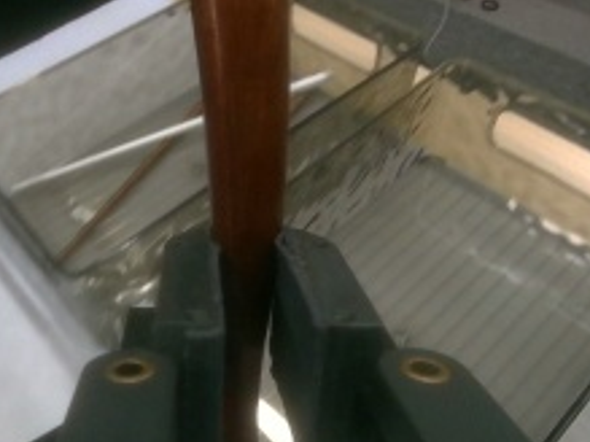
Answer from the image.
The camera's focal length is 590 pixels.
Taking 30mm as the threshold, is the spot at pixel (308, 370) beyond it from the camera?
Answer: yes
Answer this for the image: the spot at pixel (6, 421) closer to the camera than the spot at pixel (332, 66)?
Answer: yes
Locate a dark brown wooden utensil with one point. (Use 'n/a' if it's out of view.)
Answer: (241, 114)
